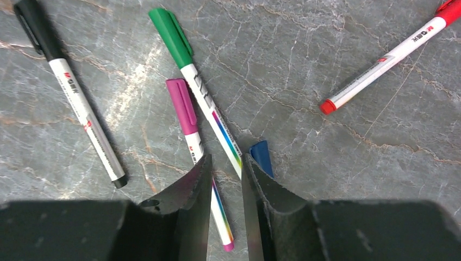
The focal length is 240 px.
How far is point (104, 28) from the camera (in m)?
0.164
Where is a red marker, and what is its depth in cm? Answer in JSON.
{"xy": [421, 37], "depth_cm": 16.1}
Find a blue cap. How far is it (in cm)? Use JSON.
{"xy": [260, 149], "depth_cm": 17.2}
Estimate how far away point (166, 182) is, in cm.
18.5
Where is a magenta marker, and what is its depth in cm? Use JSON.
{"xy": [176, 86], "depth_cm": 16.2}
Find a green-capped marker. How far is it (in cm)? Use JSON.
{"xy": [162, 17], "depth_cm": 15.4}
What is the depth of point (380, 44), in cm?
17.1
